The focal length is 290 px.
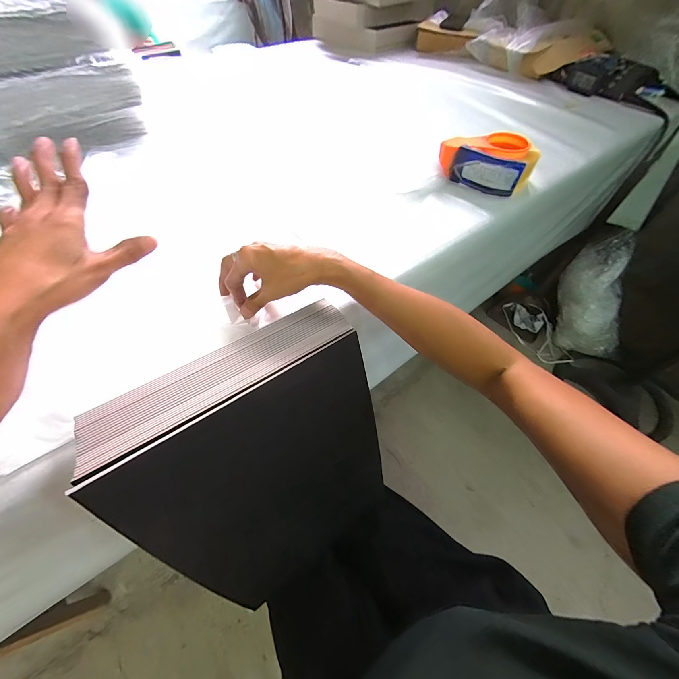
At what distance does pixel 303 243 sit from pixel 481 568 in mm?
759

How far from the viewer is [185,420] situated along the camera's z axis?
23.0cm

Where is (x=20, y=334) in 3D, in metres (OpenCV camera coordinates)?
(-0.214, -0.003, 0.191)

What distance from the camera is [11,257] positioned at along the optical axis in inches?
7.79

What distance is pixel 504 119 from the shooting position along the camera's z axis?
0.72 m

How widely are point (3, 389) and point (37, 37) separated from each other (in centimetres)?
74.1

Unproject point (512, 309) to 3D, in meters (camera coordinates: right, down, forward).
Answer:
(0.882, -0.151, 1.460)

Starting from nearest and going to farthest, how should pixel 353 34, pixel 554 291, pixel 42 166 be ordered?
pixel 42 166, pixel 353 34, pixel 554 291

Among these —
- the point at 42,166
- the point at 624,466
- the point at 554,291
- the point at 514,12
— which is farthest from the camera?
the point at 554,291

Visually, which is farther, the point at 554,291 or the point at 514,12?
the point at 554,291

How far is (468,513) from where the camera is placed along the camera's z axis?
0.94 meters

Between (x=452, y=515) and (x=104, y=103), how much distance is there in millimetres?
1410

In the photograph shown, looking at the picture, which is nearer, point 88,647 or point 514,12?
point 88,647

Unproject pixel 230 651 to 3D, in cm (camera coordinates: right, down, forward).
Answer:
(-29.1, 83.2, 76.3)

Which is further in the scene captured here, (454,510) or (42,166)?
(454,510)

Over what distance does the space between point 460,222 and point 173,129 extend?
2.398 ft

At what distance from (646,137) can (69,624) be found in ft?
6.62

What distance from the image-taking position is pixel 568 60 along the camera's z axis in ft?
2.85

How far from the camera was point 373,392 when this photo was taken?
4.026ft

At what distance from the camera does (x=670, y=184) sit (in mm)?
1006

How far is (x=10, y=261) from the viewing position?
0.20 metres

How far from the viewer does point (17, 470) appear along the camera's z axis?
0.796 feet

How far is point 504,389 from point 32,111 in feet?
2.95
